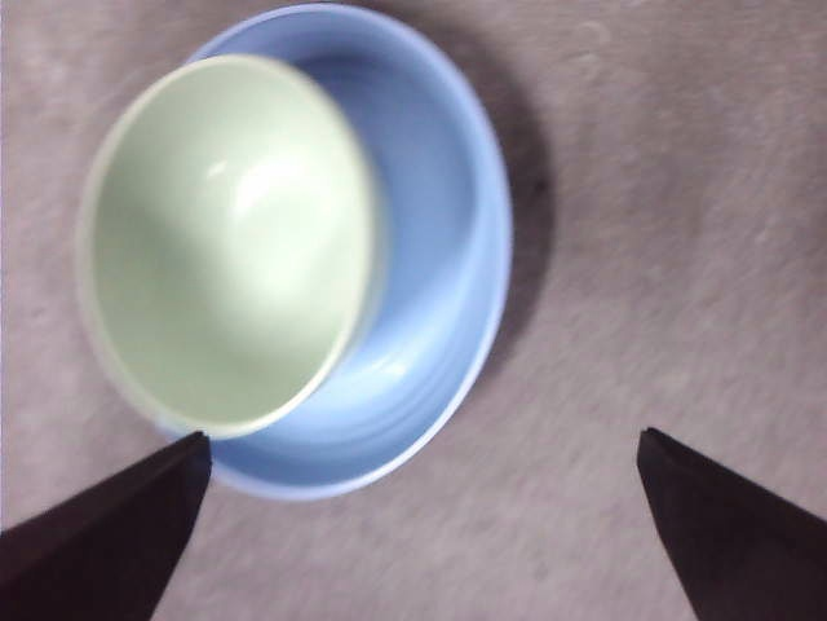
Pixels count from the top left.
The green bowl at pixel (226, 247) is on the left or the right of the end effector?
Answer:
left
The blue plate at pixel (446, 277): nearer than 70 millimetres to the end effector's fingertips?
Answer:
nope
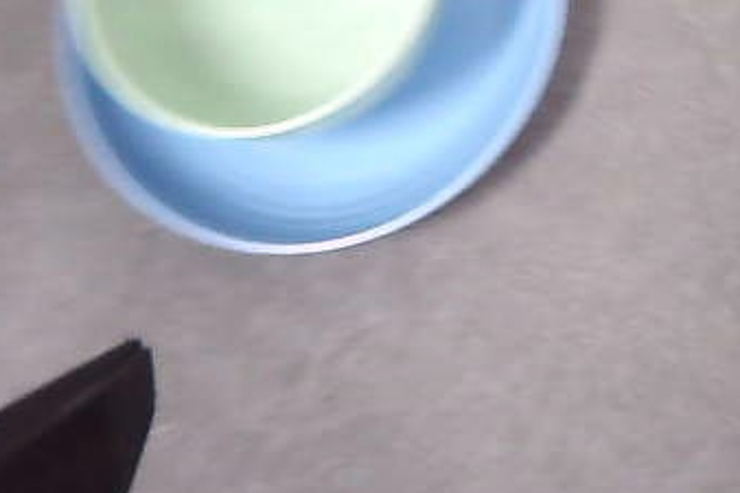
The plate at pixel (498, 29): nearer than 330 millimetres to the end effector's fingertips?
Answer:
yep
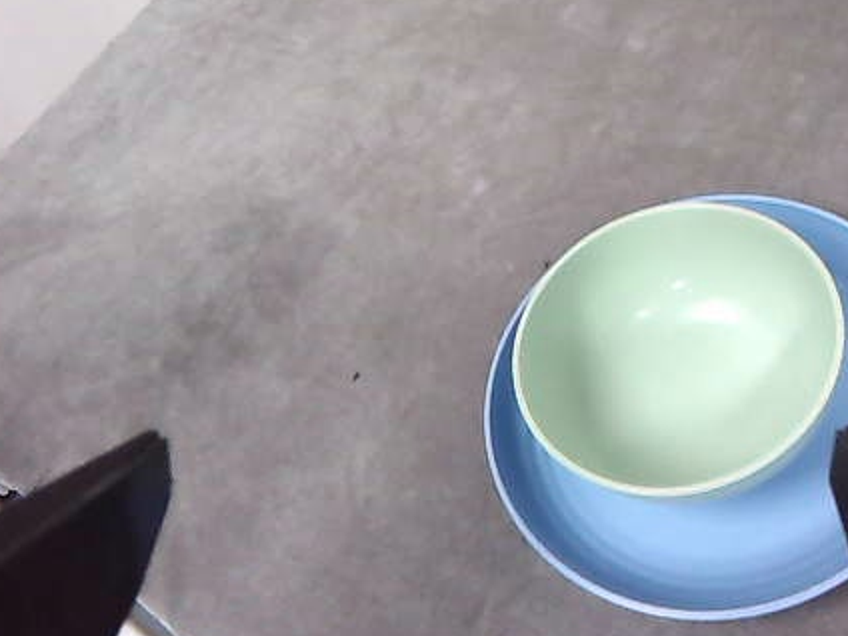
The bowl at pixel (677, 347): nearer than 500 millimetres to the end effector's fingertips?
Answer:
yep
